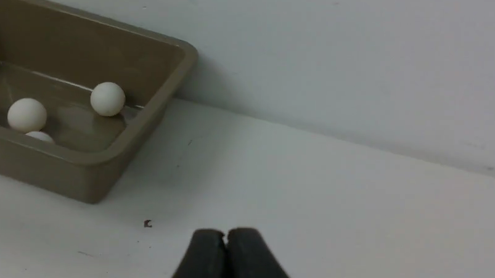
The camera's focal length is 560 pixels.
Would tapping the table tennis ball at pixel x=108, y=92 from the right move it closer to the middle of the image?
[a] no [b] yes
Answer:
[a] no
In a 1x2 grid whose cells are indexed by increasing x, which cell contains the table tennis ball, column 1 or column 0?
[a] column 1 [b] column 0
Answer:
[b] column 0
